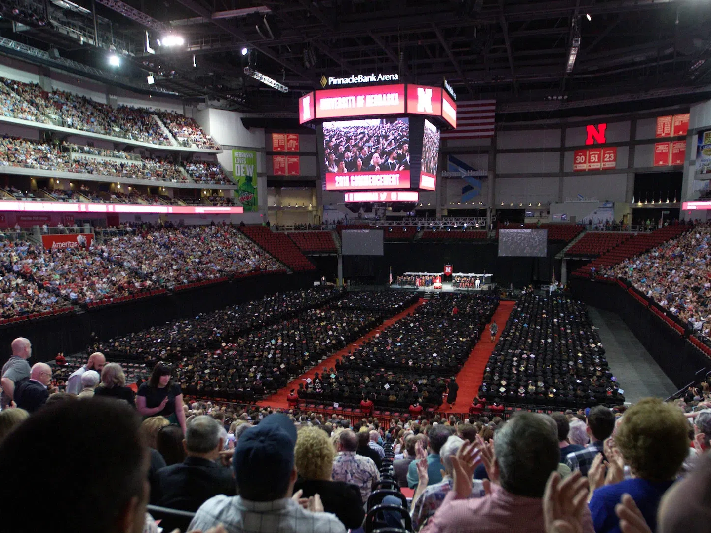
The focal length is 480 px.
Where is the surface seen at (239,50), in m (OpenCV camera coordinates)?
(-7.61, -14.14, 31.08)

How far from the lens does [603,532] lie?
2.37 meters

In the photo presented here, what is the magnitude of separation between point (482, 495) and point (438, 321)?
2228 cm

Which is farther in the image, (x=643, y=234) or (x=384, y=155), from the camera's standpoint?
(x=643, y=234)

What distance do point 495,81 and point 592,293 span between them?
1663cm

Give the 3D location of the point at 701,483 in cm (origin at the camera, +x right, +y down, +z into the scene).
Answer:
(85, 53, 120)

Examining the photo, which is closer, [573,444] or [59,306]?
[573,444]

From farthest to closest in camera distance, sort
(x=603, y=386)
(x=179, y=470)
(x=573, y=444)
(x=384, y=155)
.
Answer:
(x=384, y=155), (x=603, y=386), (x=573, y=444), (x=179, y=470)

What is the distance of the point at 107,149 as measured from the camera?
113ft

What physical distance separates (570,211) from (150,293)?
1368 inches

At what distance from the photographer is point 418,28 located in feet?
75.0

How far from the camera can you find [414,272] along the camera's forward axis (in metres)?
42.0

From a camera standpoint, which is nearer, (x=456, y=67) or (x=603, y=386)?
(x=603, y=386)

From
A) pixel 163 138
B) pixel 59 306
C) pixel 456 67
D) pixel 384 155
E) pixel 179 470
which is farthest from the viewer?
pixel 163 138

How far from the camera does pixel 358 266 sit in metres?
43.5

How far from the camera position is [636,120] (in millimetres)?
40117

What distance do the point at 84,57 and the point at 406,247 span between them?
28.3 meters

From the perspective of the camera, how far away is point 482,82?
119ft

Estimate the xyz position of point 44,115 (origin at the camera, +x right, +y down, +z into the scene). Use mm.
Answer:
(-19396, -9425, 29308)

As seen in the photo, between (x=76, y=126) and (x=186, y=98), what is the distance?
43.4ft

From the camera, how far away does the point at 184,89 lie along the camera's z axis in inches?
1504

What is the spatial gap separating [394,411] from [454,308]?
14477 millimetres

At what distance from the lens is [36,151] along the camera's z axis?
2847 centimetres
